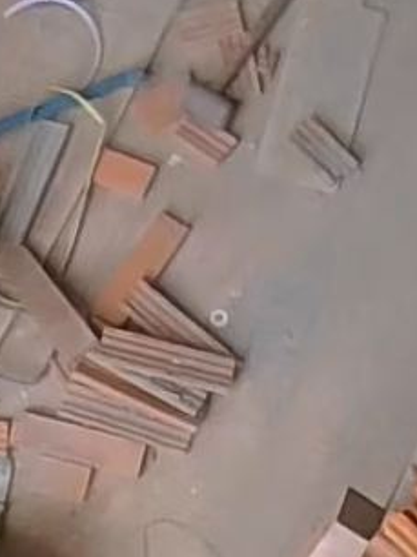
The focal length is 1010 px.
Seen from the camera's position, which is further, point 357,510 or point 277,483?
point 277,483

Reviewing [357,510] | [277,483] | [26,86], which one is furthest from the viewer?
[26,86]

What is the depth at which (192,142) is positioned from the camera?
1814 mm

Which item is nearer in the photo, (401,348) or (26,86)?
(401,348)

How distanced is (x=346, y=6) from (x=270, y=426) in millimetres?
744

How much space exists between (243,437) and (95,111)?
2.059 feet

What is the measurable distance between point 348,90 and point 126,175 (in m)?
0.41

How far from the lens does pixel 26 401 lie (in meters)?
1.74

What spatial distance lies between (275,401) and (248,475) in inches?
5.32

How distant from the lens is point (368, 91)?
1.80 m

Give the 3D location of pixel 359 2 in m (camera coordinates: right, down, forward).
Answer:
(0.265, -0.474, 1.838)

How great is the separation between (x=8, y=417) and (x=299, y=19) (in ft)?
2.81

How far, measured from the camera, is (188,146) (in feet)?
5.96

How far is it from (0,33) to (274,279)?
2.271 feet

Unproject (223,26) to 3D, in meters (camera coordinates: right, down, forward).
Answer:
(0.028, -0.435, 1.857)

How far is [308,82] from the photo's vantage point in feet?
5.96

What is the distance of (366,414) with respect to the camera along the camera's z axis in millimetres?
1695

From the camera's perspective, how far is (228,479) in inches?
66.69

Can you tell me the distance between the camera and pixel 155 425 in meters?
1.71

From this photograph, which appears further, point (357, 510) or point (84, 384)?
point (84, 384)

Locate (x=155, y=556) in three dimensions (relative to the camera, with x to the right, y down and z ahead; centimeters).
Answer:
(-9.1, 47.0, 167.9)

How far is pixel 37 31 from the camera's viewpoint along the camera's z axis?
77.25 inches

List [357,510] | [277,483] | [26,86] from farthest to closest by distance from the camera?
[26,86] > [277,483] > [357,510]
